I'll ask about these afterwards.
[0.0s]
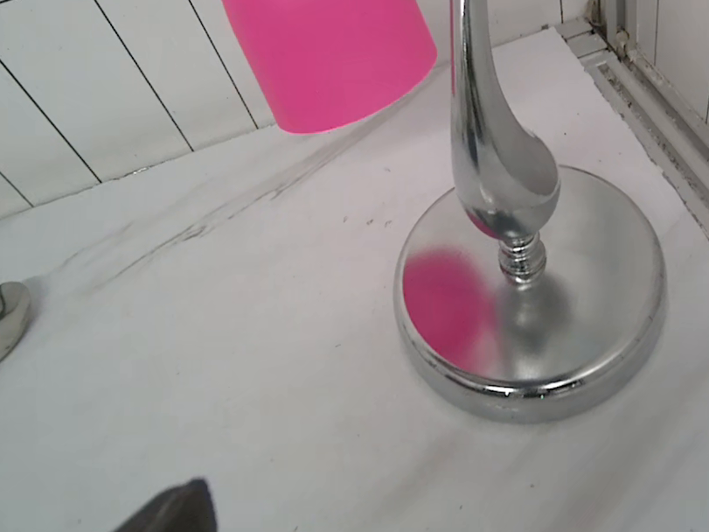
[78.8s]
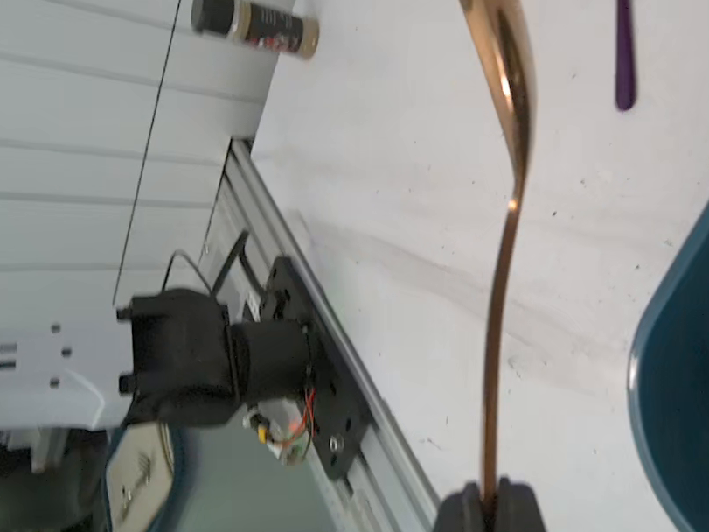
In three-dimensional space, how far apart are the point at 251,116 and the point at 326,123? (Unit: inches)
8.4
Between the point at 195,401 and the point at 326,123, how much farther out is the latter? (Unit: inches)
3.3
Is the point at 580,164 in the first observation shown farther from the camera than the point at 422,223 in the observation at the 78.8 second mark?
no
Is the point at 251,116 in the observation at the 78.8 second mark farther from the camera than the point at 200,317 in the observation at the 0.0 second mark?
yes
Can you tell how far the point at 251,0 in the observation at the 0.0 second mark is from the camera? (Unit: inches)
9.4
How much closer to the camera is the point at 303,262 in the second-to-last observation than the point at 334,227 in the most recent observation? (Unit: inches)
5.5
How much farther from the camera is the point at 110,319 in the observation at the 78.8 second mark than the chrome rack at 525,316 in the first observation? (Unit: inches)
5.9
